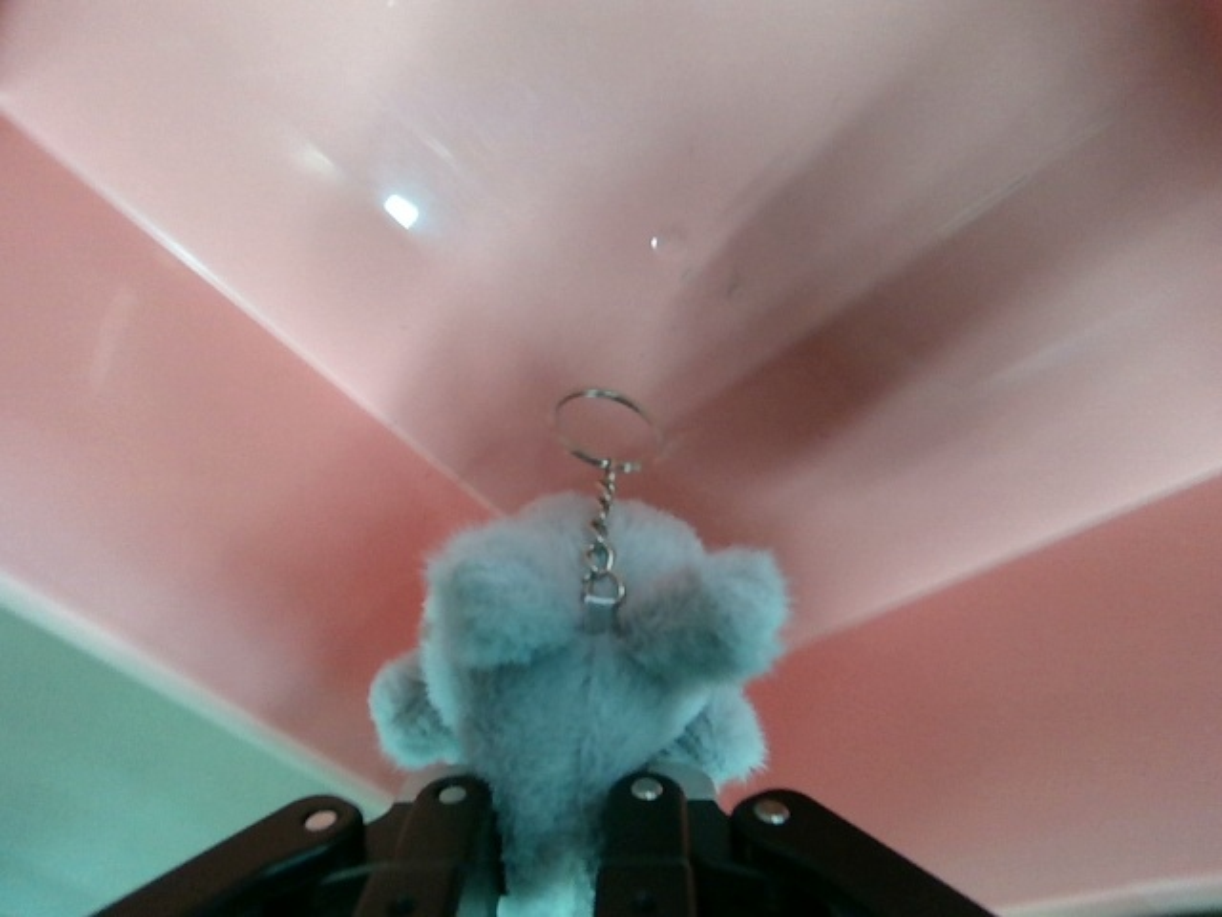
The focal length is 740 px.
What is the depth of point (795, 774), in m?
0.25
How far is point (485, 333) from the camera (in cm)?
21.0
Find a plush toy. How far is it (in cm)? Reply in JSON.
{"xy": [554, 705], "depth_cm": 12.3}
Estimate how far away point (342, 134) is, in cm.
18.0
